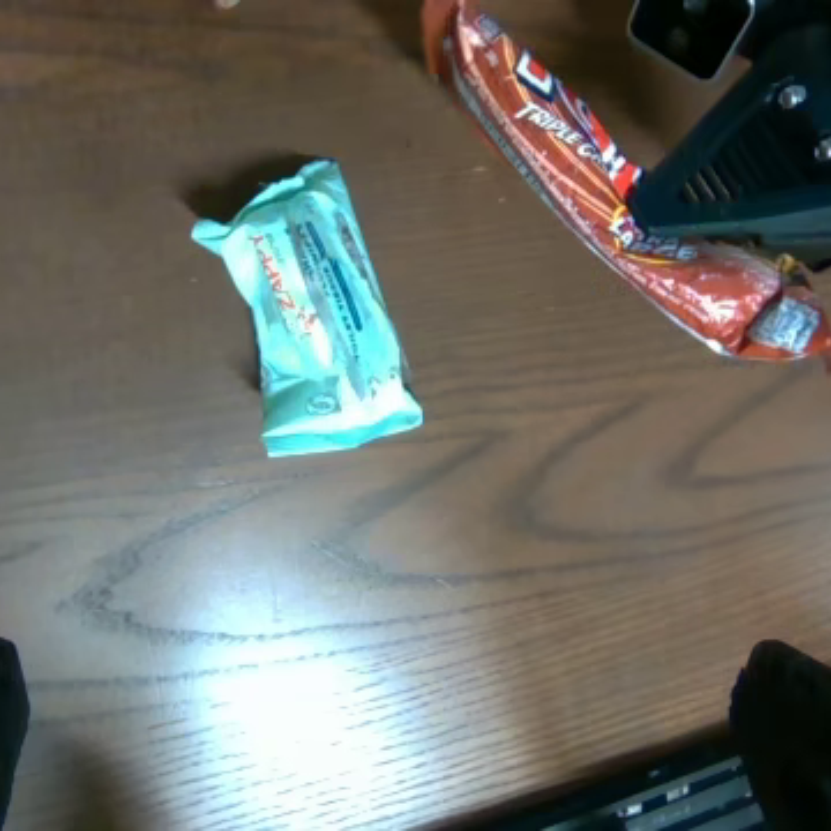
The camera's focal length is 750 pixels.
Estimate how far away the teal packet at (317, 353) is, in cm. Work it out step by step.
Real size ≈ 11.4 cm
Edge pixels: (262, 191), (349, 447)
Size in the image = √((349 - 262)² + (447 - 191)²) = 270 px
Distance from the camera = focal length × real size / size in the image = 750 × 11.4 / 270 = 31.7 cm
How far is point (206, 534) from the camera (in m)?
0.346
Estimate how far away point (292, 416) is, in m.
0.312
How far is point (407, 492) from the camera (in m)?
0.369
